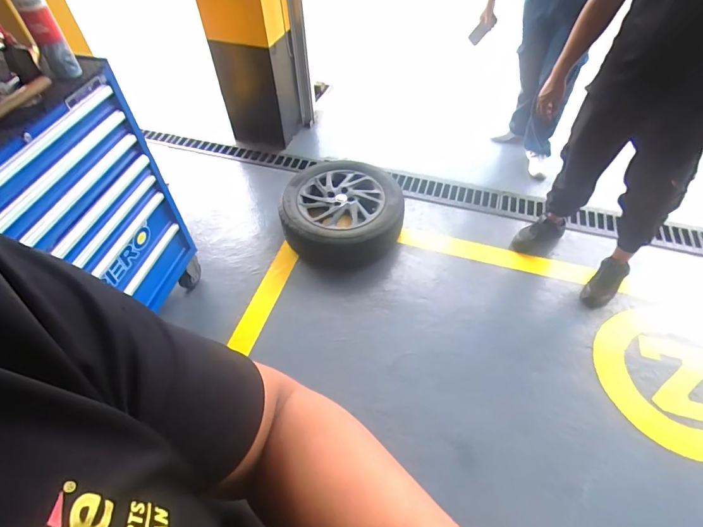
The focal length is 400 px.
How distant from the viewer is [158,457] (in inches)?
7.60

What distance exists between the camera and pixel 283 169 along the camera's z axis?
7.803 feet

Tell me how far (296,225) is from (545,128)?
4.741 ft

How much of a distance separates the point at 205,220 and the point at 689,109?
2.028m

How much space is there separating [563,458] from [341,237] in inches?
44.12

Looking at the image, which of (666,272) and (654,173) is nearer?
(654,173)

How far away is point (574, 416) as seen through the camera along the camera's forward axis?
1382 millimetres

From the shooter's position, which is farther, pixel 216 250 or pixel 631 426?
pixel 216 250

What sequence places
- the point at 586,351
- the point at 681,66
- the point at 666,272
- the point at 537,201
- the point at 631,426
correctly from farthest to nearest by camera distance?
1. the point at 537,201
2. the point at 666,272
3. the point at 586,351
4. the point at 631,426
5. the point at 681,66

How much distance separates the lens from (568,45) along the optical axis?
1.277m

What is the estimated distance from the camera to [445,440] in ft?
4.365

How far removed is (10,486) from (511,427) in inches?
56.79

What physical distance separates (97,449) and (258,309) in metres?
1.565

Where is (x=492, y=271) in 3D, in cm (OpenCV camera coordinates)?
(63.6, 3.6, 181.8)

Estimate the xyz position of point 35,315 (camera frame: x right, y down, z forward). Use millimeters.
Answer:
(-134, 22, 170)

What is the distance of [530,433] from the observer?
4.364ft

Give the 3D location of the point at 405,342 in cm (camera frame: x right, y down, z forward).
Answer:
(21.5, 31.5, 159.6)

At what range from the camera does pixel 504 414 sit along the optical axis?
1.376 m

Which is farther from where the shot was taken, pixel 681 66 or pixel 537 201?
pixel 537 201

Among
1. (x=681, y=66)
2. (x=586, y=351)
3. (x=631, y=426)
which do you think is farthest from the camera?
(x=586, y=351)

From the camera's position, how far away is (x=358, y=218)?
1850 mm

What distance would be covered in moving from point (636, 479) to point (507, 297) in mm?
738

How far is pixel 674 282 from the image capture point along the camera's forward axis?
1.711 m
